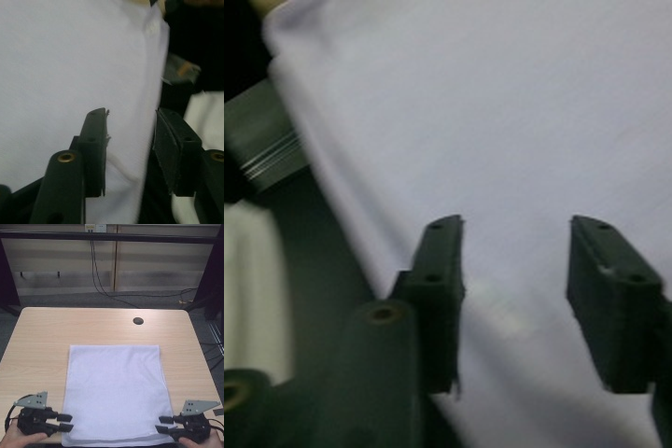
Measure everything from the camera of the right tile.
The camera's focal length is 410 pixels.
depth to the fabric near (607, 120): 8.2 inches
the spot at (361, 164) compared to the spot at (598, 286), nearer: The spot at (598, 286)
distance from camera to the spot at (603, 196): 7.4 inches
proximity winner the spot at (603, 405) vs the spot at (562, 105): The spot at (603, 405)
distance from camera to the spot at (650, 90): 8.2 inches
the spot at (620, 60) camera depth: 8.7 inches
